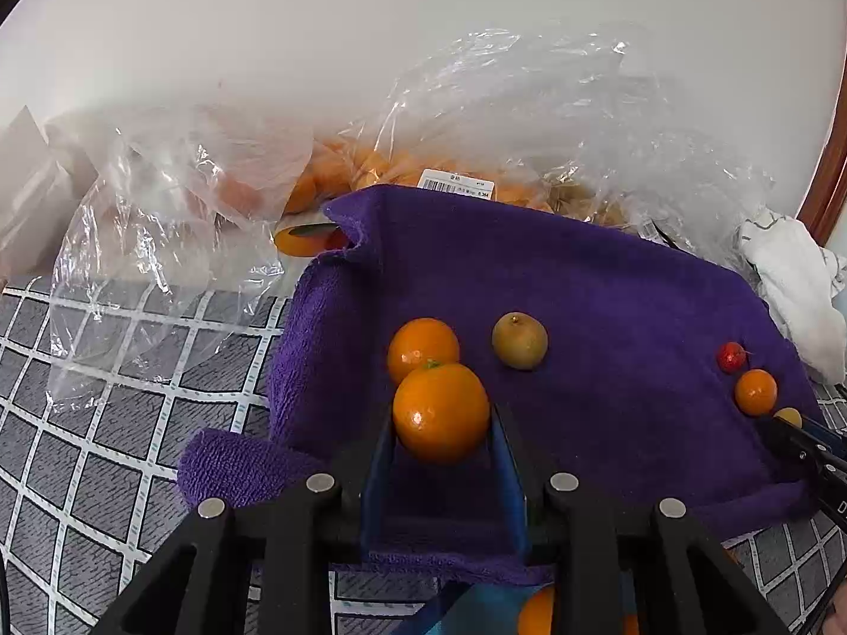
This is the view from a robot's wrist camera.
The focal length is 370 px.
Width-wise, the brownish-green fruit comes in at three centimetres.
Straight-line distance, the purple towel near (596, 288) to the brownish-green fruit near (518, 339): eleven centimetres.
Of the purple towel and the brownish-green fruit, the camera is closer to the brownish-green fruit.
